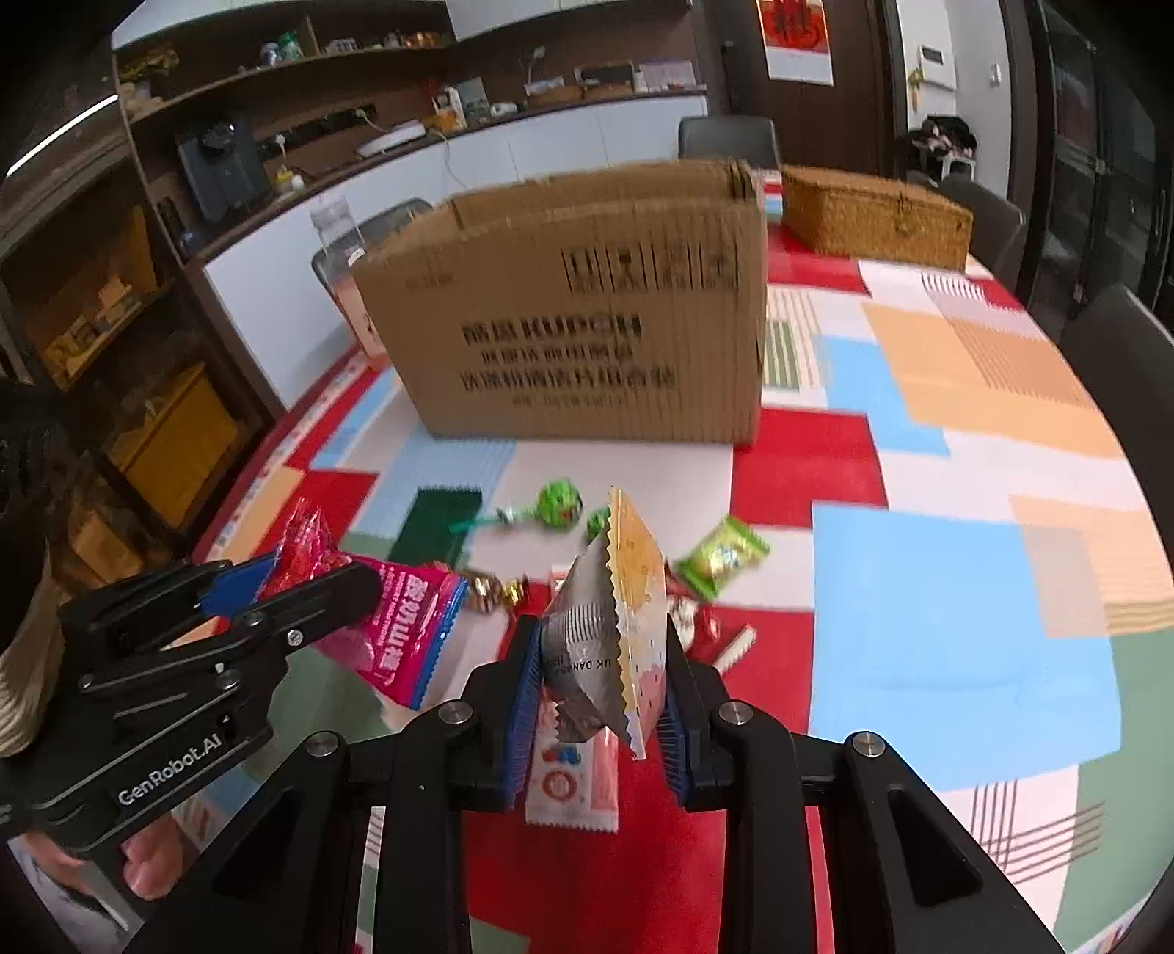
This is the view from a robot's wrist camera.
Given that the red snack packet @ (397, 632) won't move, must the light green packet @ (723, 555) go left or right to reach it?
A: right B: left
Answer: B: left
Relative position in the image: is the red snack packet @ (397, 632) right or left of the woven basket @ (877, 217)?
A: left B: right
Answer: A: left
Is the light green packet @ (723, 555) too wide to fit in a gripper that opens to 4.1 cm?
A: No B: Yes
Answer: A: No
Depth check: is the woven basket @ (877, 217) closer to or farther from the camera than the light green packet @ (723, 555) is? Select closer or farther.
A: farther B: closer
Answer: A: farther
